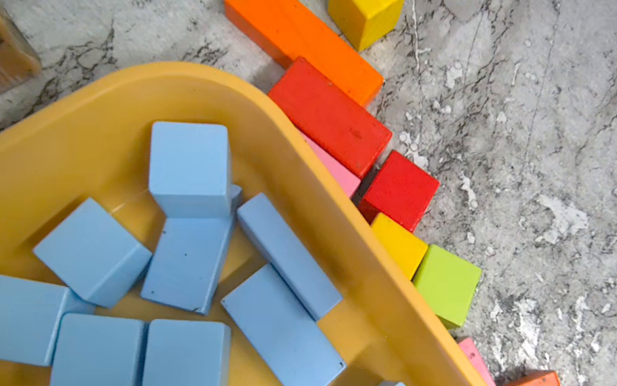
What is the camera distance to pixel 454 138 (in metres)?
0.262

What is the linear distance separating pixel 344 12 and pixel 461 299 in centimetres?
15.5

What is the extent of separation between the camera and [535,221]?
252 mm

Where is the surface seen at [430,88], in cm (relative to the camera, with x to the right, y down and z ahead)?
(7.3, -5.6, 27.0)

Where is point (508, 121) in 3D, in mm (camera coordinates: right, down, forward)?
(122, -40, 269)

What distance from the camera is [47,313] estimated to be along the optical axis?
0.189 metres

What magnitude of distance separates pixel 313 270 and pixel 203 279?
0.163ft

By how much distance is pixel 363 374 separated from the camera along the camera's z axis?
21.6 centimetres

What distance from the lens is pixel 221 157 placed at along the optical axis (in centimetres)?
19.7

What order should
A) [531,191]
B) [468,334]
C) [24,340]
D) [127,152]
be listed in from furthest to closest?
[531,191] → [468,334] → [127,152] → [24,340]

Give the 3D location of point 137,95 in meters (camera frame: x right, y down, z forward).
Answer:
(-0.062, -0.032, 0.189)

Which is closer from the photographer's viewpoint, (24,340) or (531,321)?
(24,340)

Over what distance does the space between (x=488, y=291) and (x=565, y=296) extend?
0.049 meters

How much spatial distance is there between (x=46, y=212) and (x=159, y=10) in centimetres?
11.9

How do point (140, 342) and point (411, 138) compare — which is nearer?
point (140, 342)

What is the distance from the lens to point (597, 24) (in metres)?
0.296

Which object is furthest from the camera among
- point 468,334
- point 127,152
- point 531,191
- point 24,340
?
point 531,191

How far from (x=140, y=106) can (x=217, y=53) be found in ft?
0.264

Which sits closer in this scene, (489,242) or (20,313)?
(20,313)

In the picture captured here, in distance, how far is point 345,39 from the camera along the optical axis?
272 mm

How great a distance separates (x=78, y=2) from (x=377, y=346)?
0.222 metres

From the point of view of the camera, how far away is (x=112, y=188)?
0.220 metres

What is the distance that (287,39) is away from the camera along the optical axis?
0.253m
